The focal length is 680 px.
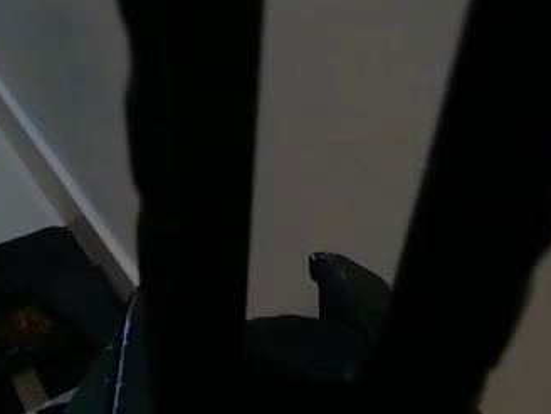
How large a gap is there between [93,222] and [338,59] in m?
0.546

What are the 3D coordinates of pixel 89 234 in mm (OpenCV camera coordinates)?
(-254, 38, 913)

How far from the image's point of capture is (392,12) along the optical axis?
40.0 centimetres

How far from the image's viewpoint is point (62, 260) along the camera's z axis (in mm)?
927

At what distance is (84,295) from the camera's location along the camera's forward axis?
88.3cm

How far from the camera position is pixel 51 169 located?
0.955m

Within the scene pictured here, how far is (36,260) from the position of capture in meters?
0.920

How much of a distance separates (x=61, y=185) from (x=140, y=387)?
3.016ft

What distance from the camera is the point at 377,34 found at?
415 millimetres

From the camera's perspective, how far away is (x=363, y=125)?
0.452 m

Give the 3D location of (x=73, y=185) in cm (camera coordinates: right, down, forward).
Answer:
(-28.3, -2.9, 92.8)

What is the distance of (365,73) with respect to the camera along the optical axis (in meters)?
0.434

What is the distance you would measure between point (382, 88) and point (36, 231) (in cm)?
69.1

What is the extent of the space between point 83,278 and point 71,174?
0.146m

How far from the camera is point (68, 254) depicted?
0.936 meters

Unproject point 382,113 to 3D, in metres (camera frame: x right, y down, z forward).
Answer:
(0.065, -0.059, 0.436)
